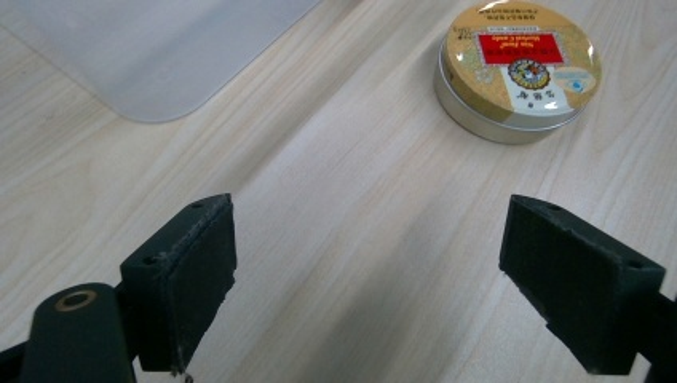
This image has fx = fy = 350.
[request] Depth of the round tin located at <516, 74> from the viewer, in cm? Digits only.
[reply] 15.0
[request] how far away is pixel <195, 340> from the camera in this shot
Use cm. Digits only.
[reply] 7.2
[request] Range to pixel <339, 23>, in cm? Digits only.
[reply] 19.1
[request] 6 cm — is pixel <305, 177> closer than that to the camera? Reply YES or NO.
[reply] NO.
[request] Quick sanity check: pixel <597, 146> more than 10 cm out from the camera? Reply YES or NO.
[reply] YES.
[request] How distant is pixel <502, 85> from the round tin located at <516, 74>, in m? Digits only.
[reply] 0.010
